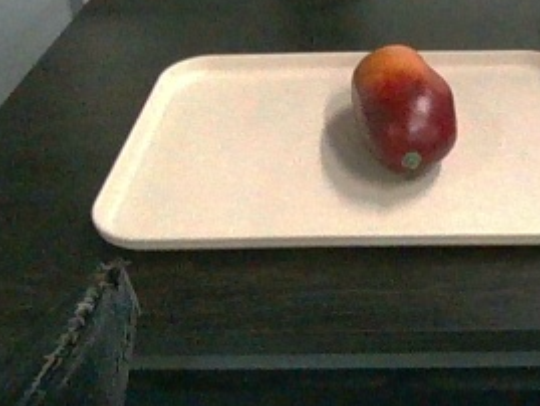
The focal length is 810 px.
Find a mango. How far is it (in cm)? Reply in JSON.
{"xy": [404, 107], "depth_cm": 47.4}
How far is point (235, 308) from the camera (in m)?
0.41
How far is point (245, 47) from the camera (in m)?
0.67
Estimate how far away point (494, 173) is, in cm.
49.9
